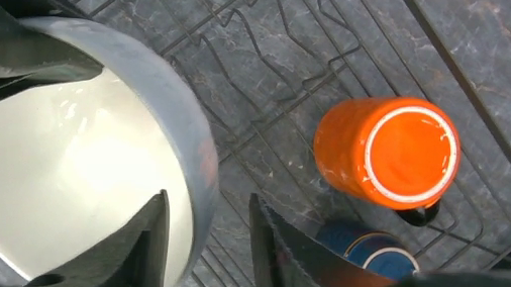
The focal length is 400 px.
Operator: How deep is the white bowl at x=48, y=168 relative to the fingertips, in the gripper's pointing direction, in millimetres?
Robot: roughly 38 millimetres
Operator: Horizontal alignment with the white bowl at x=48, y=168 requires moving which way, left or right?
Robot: left
